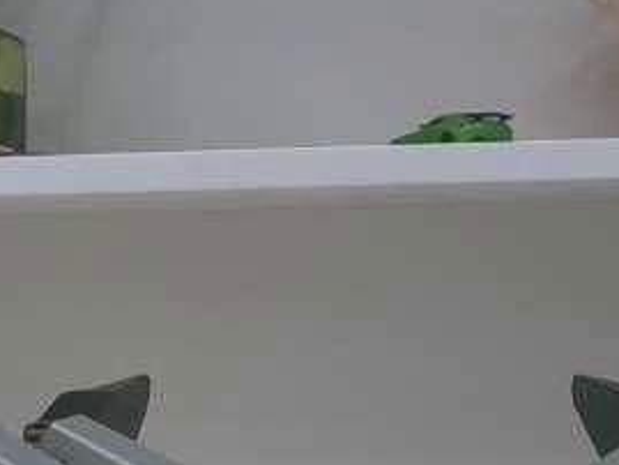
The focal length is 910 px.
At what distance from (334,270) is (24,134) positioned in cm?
22.9

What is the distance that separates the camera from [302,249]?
64.4cm

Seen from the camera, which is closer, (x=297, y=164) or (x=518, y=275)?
(x=297, y=164)

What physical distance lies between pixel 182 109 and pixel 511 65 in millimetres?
237

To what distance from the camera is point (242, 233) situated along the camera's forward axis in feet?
2.119

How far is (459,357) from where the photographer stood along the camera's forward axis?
0.640 m

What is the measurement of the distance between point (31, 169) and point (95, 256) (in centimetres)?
24.6

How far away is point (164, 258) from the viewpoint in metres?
0.649

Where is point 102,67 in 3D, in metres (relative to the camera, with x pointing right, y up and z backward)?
(-0.151, 0.120, -0.654)

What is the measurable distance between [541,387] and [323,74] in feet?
0.881

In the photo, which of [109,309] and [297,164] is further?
[109,309]

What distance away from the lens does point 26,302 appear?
2.149 feet

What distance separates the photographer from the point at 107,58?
0.654 metres

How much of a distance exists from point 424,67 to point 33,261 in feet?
1.025

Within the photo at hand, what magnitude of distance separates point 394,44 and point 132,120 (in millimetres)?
196

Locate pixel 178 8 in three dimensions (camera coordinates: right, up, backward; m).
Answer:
(-0.096, 0.163, -0.651)

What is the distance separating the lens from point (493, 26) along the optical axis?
25.11 inches

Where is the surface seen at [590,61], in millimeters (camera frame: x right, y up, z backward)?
(198, 121, -634)

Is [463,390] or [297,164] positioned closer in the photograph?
[297,164]

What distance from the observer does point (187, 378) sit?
0.650 m

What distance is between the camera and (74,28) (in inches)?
25.79
